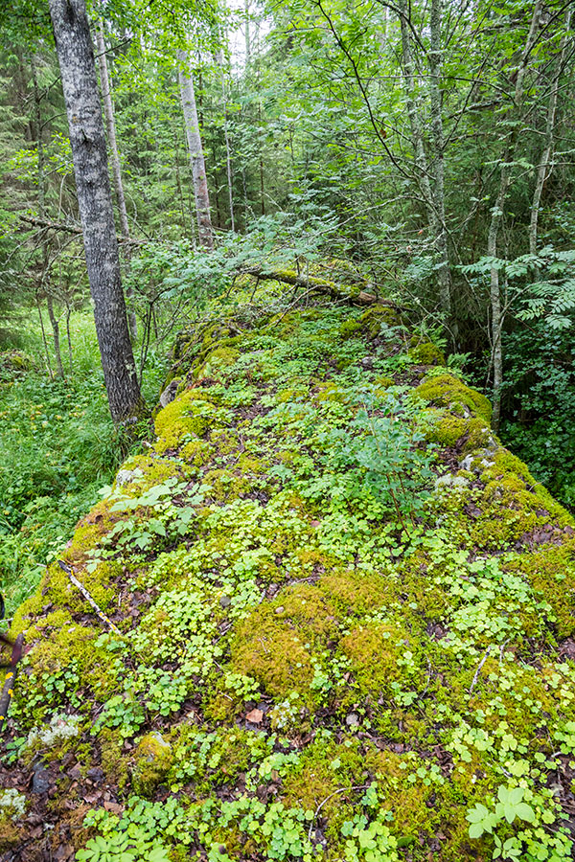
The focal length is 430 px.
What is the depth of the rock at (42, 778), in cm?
198.1
